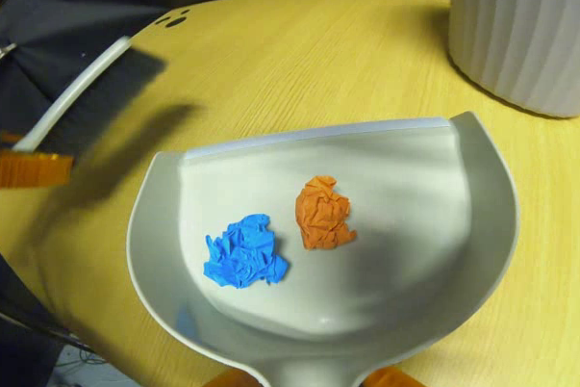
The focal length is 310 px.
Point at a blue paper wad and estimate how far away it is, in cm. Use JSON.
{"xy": [245, 251], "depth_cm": 16.3}
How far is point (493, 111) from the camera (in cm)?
20.8
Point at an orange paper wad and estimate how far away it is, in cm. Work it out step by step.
Pixel: (323, 213)
Endpoints: (295, 217), (350, 207)
Size in pixels = sqrt((350 - 295)^2 + (217 - 207)^2) = 56 px
Real size ≈ 3.0 cm
Distance = focal length * real size / size in pixels = 310 * 3.0 / 56 = 16.6 cm
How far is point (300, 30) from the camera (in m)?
0.32
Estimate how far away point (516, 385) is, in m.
0.12
